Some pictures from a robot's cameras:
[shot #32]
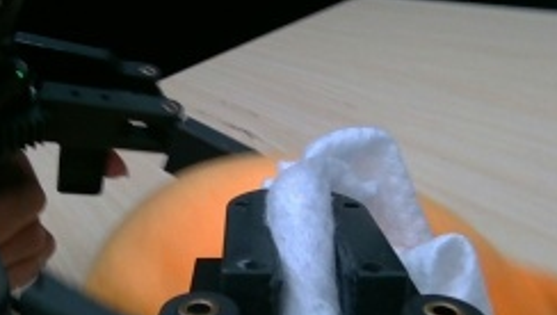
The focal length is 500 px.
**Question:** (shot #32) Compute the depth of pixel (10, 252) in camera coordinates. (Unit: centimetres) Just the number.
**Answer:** 17.5

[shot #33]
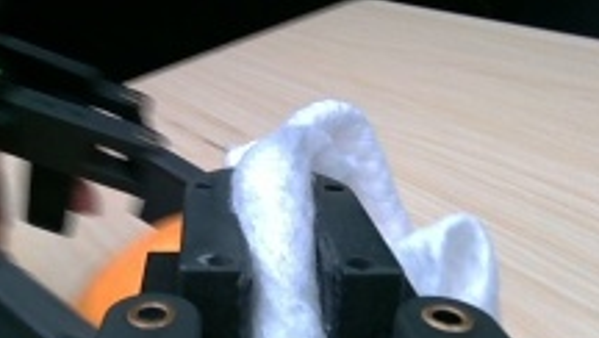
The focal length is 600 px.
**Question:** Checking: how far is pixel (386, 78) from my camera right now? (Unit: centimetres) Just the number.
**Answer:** 53.2

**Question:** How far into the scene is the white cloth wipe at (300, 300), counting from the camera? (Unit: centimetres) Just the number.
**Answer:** 8.4

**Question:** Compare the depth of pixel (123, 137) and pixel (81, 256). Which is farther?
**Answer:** pixel (81, 256)

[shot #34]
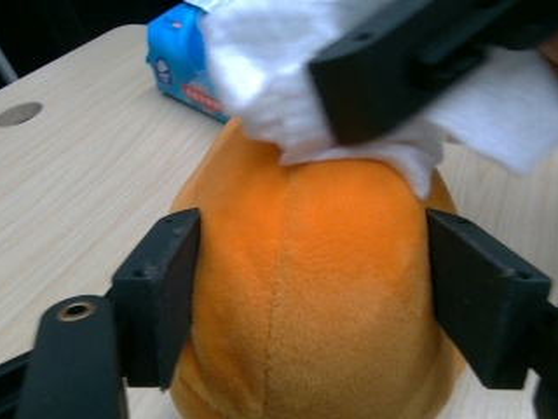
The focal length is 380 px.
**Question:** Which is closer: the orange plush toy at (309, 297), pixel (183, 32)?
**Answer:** orange plush toy at (309, 297)

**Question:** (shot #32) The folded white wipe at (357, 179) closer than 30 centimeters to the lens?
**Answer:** yep

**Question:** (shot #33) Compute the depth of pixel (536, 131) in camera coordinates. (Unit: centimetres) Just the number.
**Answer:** 43.6

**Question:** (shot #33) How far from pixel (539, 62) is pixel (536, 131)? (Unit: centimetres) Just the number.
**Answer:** 12.4

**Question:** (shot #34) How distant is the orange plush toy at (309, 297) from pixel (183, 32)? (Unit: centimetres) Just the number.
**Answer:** 31.8

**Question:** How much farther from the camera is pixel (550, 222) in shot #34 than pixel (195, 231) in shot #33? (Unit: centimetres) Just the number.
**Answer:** 13.9

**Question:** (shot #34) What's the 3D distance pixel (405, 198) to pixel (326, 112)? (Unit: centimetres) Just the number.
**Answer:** 2.7

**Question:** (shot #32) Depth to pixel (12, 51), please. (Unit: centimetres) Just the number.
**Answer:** 17.0

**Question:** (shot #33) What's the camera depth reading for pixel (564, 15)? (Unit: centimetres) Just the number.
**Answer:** 162.7

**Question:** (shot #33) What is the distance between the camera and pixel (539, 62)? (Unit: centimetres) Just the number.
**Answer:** 53.5

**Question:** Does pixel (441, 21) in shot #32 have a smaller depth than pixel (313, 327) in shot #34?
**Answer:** nope

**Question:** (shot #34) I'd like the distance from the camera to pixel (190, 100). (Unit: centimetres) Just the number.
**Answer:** 34.3

